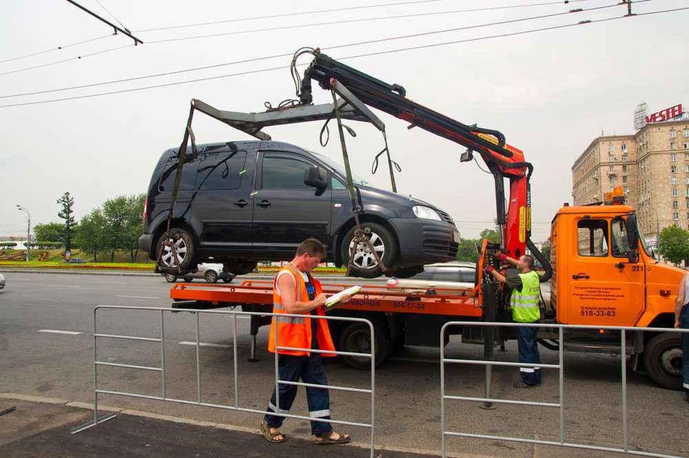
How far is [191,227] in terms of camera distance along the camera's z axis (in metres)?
7.12

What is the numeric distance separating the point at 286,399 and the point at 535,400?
10.5 ft

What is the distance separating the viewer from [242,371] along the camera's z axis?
7.69 metres

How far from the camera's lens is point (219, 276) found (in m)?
19.7

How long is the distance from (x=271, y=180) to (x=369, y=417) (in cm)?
327

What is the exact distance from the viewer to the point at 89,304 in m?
15.1

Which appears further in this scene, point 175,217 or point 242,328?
point 242,328

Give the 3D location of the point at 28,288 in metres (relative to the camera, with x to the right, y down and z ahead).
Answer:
(-12.44, 2.33, 20.30)

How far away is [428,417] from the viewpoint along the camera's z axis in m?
5.55

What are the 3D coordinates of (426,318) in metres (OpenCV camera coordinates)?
(1.13, 1.24, 7.11)

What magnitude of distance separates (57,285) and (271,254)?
61.2 feet

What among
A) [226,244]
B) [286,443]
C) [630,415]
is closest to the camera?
[286,443]

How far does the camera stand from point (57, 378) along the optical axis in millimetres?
7371

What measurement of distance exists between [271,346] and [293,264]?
2.60 ft

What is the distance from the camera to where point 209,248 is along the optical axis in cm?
704

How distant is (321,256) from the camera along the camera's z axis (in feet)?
15.1

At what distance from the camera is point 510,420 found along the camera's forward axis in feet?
17.8

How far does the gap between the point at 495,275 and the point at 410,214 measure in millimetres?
1568

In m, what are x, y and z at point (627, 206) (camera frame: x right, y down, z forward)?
(3.84, -0.31, 6.99)

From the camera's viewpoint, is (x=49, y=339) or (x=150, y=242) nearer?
(x=150, y=242)

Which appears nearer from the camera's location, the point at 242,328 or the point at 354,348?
the point at 354,348

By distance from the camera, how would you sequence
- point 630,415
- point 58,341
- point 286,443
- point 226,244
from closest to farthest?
point 286,443 → point 630,415 → point 226,244 → point 58,341

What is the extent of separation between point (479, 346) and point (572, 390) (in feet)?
10.0
